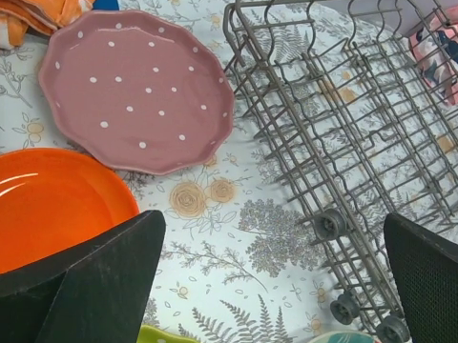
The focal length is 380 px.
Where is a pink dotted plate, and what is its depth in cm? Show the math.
Location: (136, 91)
Edge pixels: (57, 31), (215, 149)
Apparent span = √((215 - 57)² + (149 - 31)²) = 197 px
Actual span ≈ 19.1 cm
Distance from the camera = focal length × actual span / apparent span = 380 × 19.1 / 197 = 36.8 cm
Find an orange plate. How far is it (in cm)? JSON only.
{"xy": [46, 199], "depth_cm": 32.0}
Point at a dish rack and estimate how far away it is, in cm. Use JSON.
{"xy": [368, 142], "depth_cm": 57.0}
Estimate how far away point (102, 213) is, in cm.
34.0
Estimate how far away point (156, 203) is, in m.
0.38
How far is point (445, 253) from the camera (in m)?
0.10
